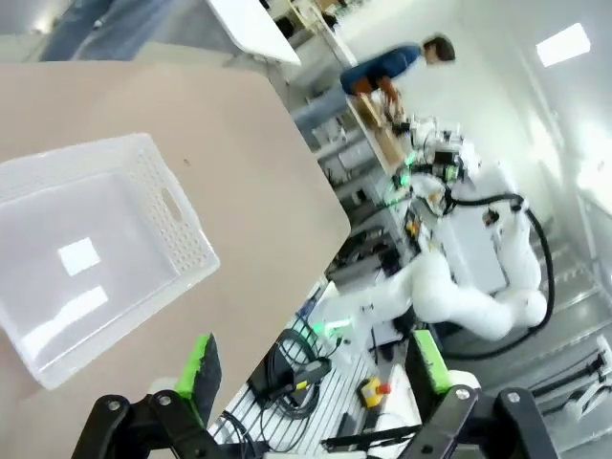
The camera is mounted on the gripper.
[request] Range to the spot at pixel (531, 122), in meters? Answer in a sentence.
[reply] From the lens, the spot at pixel (531, 122) is about 3.46 meters away.
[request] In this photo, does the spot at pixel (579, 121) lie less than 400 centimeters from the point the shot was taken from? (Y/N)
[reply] Y.
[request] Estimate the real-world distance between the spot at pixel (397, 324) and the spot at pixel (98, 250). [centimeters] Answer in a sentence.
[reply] The 3D distance between the spot at pixel (397, 324) and the spot at pixel (98, 250) comes to 226 centimeters.
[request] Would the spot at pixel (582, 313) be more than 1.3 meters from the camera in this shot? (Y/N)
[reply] Y.
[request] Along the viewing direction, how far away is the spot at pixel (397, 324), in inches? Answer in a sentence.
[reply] The spot at pixel (397, 324) has a depth from the camera of 93 inches.
